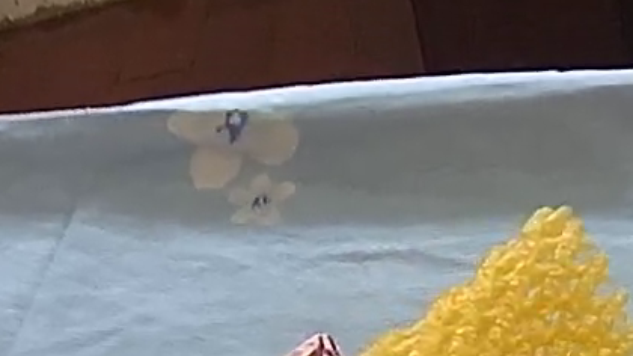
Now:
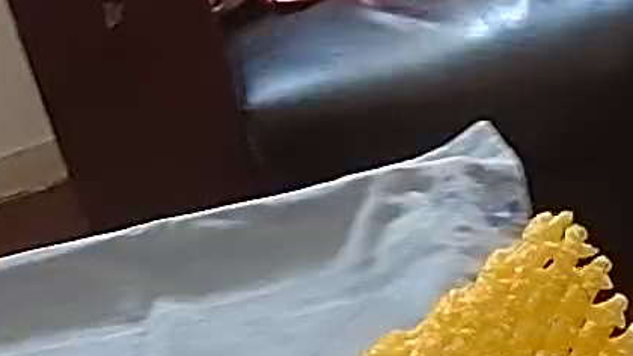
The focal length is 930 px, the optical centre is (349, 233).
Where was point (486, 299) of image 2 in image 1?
moved
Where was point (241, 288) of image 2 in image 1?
out of view
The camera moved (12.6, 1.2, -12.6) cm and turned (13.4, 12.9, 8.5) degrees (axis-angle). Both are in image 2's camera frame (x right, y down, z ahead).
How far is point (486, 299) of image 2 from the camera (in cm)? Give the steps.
In image 1: it moved, so can't triangulate
Estimated depth ≈ 15.4 cm
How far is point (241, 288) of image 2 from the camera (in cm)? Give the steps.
In image 1: out of view, so can't triangulate
Estimated depth ≈ 39.8 cm
